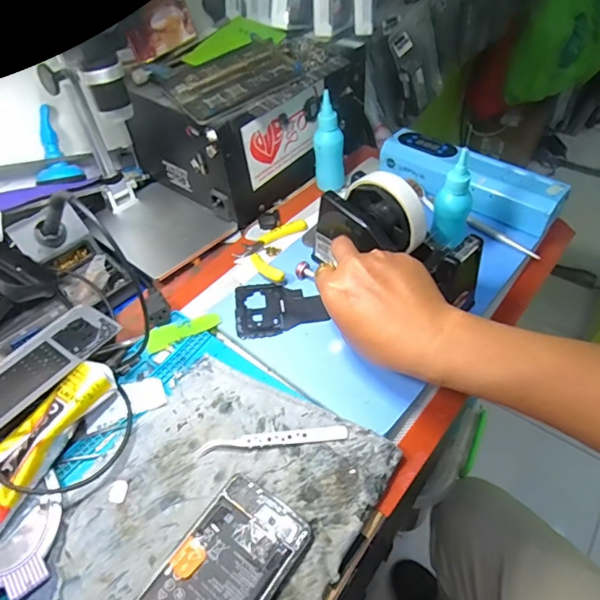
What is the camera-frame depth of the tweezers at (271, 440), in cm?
37.6
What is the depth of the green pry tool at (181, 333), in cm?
44.6
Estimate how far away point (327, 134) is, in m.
0.538
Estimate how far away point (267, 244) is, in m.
0.507
